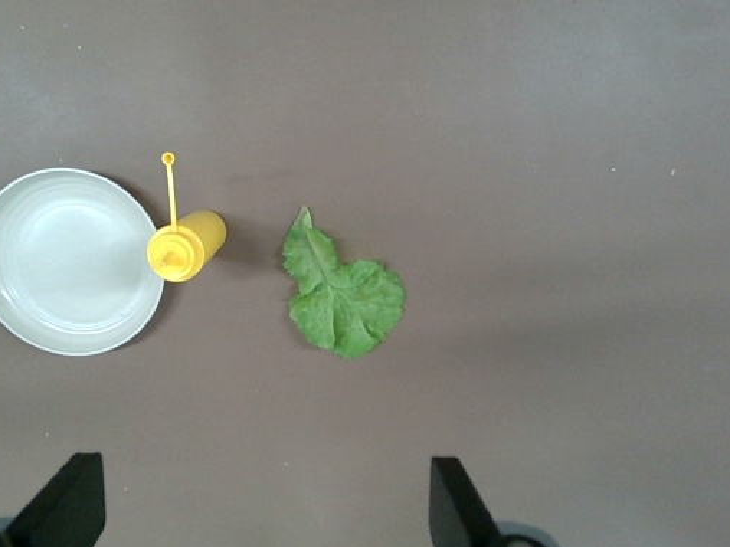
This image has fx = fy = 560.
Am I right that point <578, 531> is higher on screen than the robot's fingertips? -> No.
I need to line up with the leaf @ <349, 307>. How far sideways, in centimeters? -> Right: 5.9 centimeters.
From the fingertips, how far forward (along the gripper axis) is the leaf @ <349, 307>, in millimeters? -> ~438 millimeters.
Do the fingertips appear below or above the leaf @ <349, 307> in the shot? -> Below.
